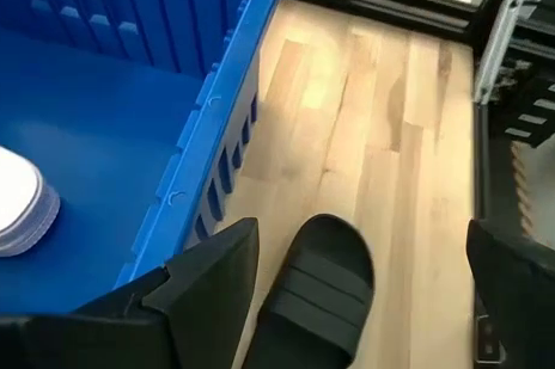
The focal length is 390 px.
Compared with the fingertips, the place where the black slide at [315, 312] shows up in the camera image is lower.
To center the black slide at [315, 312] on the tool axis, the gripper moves 23 mm left and 167 mm down.
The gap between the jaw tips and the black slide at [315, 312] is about 235 mm.
